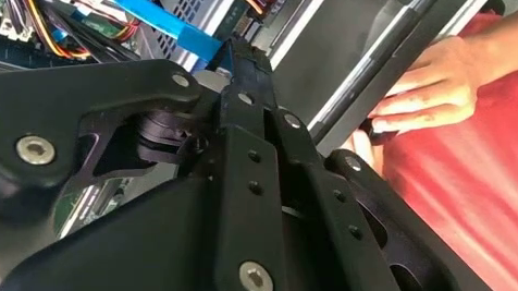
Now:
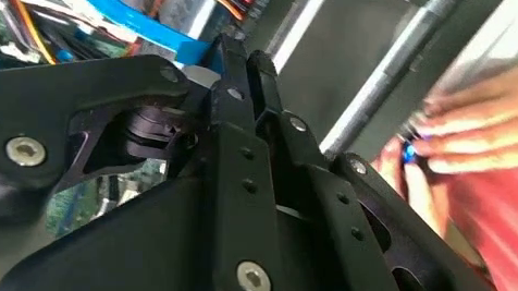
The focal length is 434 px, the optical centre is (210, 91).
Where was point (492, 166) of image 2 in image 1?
[423, 126]
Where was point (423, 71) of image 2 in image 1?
[402, 57]
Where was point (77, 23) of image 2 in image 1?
[77, 5]
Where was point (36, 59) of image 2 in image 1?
[27, 38]
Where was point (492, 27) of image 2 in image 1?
hidden
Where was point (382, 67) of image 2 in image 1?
[369, 53]
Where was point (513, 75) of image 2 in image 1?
[443, 49]
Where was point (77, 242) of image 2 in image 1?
on the gripper
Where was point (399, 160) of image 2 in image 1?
hidden
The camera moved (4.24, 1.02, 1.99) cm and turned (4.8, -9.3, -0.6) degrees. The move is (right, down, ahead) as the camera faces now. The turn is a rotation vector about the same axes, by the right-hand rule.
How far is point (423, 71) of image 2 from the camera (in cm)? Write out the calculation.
Same point in image 1: (402, 57)
Lens distortion: small
With the camera's turn undone = (402, 57) rotated by (-4.8, 9.3, 0.6) degrees = (493, 95)
Shift in x = 493 - 423 = 70 px
Pixels from centre = 493 - 210 = 283 px
Depth = (focal length * move right - pixels from centre * move ahead) / shift = (434 * 4.24 - 283 * 1.99) / 70 = (1840.16 - 563.17) / 70 = 1276.99 / 70 = 18.2 cm
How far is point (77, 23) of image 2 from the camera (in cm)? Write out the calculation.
Same point in image 1: (77, 5)
Lens distortion: small
With the camera's turn undone = (77, 5) rotated by (-4.8, 9.3, 0.6) degrees = (153, 44)
Shift in x = 153 - 77 = 76 px
Pixels from centre = 153 - 210 = -57 px
Depth = (focal length * move right - pixels from centre * move ahead) / shift = (434 * 4.24 - (-57) * 1.99) / 76 = (1840.16 - (-113.43)) / 76 = 1953.59 / 76 = 25.7 cm
